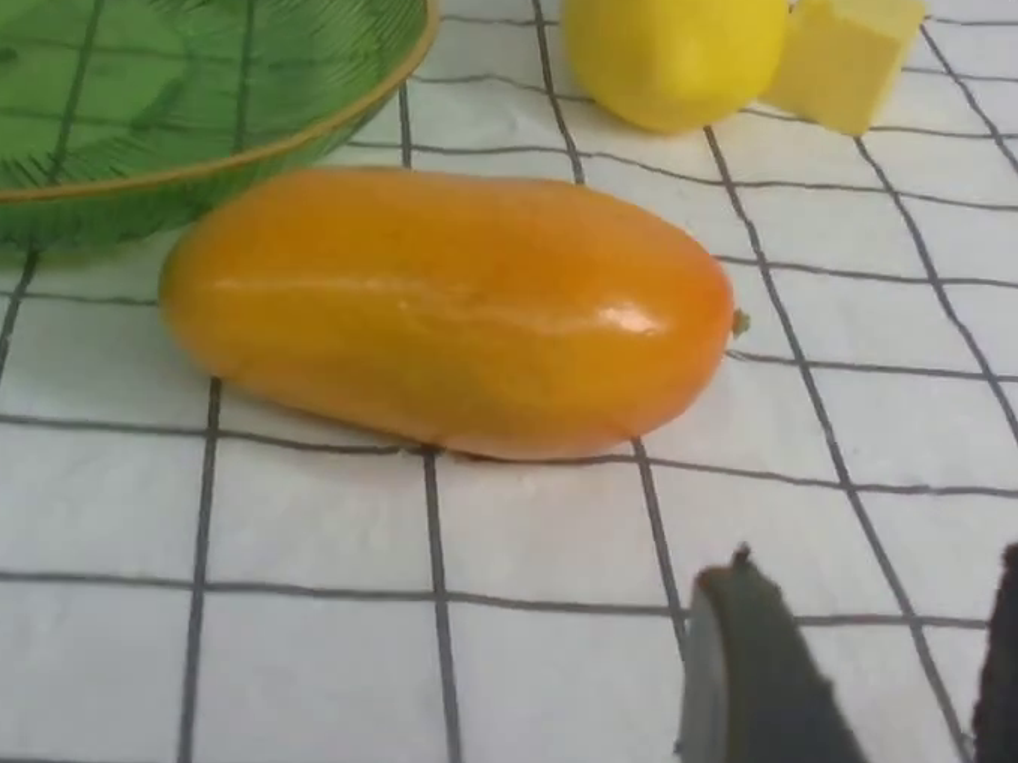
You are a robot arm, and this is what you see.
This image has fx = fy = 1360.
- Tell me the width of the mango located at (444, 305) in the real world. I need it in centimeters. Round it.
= 6
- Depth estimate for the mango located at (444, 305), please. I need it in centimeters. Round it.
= 27
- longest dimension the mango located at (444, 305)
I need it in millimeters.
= 116
